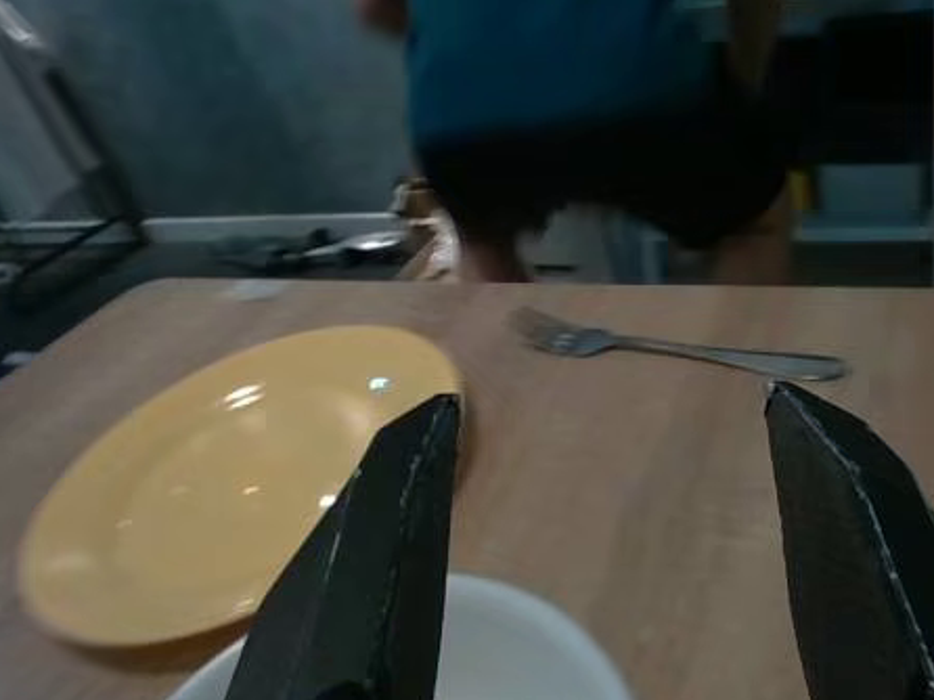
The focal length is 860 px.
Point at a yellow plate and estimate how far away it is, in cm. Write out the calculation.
Location: (212, 478)
Opposite edges: (67, 642), (356, 325)
Apparent size = sqrt((356 - 67)^2 + (642 - 325)^2) = 429 px
True size: about 21.4 cm
Depth = focal length * true size / apparent size = 860 * 21.4 / 429 = 42.9 cm
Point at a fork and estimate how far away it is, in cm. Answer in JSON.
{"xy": [679, 351], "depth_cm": 43.8}
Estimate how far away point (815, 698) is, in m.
0.088
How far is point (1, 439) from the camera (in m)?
0.551
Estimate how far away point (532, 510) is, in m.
0.373
